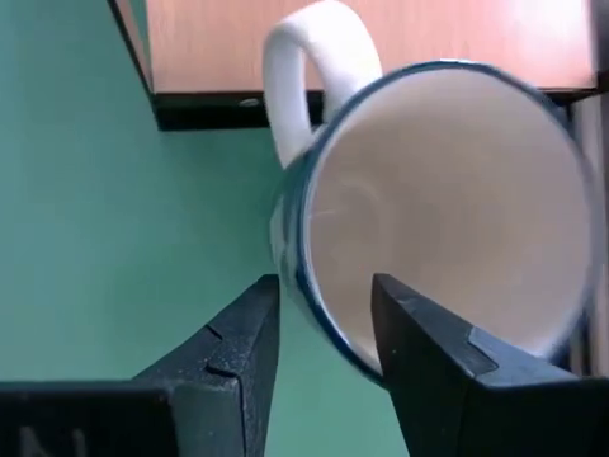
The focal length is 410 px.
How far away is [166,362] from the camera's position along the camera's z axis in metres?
0.062

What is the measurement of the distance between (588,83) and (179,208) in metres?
0.196

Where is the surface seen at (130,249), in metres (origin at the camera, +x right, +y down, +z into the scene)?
(-0.079, 0.009, 0.185)

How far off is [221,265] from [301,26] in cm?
11.8

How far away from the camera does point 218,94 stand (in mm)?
155

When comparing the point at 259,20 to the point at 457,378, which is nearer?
the point at 457,378

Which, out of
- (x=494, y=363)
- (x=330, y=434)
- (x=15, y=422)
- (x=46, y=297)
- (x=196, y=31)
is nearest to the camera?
(x=15, y=422)

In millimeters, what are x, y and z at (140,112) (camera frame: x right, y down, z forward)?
(-76, -54, 188)

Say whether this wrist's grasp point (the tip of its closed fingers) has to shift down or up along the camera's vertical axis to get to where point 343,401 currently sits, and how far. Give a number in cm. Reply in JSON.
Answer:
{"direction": "down", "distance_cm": 6.8}

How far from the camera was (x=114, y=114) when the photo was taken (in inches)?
7.32

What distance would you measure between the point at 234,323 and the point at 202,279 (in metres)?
0.122

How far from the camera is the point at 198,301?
7.53 inches

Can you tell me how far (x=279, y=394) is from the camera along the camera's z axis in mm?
199

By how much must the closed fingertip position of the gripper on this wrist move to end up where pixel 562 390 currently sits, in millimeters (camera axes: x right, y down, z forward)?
(19, -1, -65)

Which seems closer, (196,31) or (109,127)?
(196,31)

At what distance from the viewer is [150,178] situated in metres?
0.188

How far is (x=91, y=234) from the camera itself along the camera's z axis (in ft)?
0.595

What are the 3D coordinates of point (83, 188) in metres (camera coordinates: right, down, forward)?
(-0.099, -0.018, 0.181)

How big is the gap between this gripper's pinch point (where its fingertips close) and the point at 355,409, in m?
0.124

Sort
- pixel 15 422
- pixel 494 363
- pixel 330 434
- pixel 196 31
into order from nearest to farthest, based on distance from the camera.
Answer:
pixel 15 422
pixel 494 363
pixel 196 31
pixel 330 434

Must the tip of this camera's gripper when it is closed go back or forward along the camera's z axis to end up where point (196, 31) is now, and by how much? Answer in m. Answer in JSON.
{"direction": "forward", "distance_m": 0.044}

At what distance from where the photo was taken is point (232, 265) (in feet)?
0.643

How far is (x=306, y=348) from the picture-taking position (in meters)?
0.203

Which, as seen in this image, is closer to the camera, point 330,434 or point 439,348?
point 439,348

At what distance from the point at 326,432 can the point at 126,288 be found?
0.119 meters

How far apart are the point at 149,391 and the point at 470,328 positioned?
0.061 m

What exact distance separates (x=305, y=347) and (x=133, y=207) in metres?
0.105
